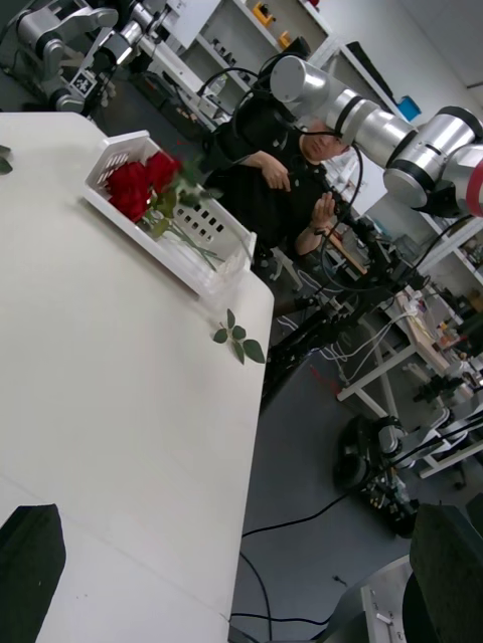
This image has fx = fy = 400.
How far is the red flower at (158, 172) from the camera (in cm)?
87.3
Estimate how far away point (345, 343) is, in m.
3.797
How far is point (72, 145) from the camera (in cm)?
87.6
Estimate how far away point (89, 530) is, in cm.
38.6
